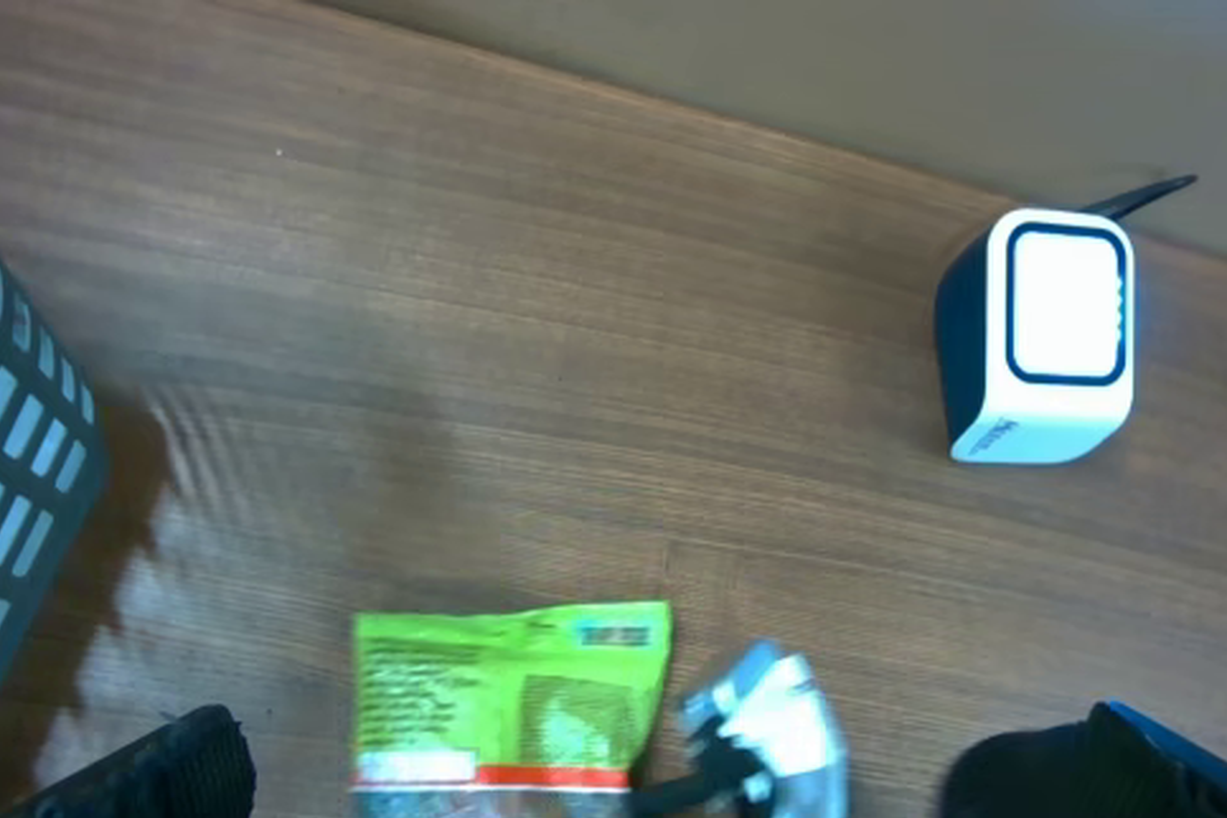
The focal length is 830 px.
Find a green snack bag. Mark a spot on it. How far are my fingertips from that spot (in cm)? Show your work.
Where the fingertips would meet: at (652, 751), depth ≈ 9.5 cm
Green snack bag: at (506, 699), depth ≈ 36.1 cm
Ahead = object depth - fingertip depth = 36.1 - 9.5 = 26.6 cm
Right of the fingertips ≈ -6.6 cm
Down from the fingertips ≈ 7.1 cm
Straight-line distance = √(ahead² + right² + down²) = √(26.6² + (-6.6)² + 7.1²) = 28.3 cm
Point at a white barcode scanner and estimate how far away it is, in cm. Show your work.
Location: (1037, 288)
Edges: (943, 281), (1134, 335)
Size in pixels = √((1134 - 943)² + (335 - 281)²) = 198 px
Real size ≈ 10.4 cm
Depth = focal length × real size / size in pixels = 830 × 10.4 / 198 = 43.6 cm
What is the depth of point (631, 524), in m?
0.43
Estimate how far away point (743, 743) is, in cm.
27.3
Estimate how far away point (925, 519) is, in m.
0.46
